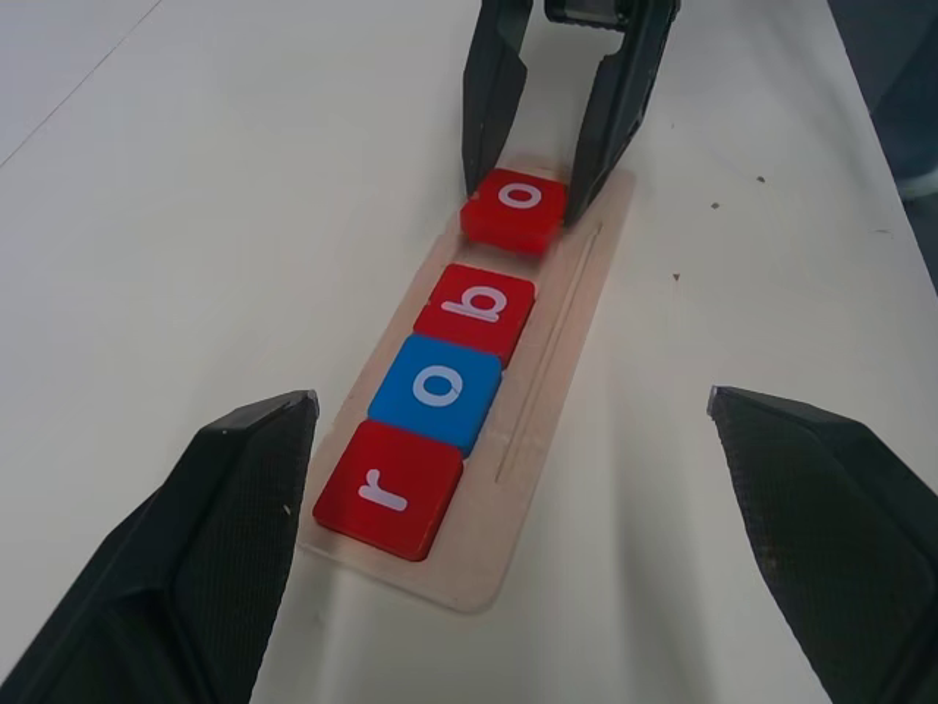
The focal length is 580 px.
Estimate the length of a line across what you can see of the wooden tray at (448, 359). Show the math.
Physical size: about 5.9 cm
Endpoints: (382, 336), (564, 399)
Size in the image = sqrt((564 - 382)^2 + (399 - 336)^2) = 193 px
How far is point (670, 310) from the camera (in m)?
0.185
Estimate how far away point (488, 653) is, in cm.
13.4
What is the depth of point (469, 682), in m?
0.130
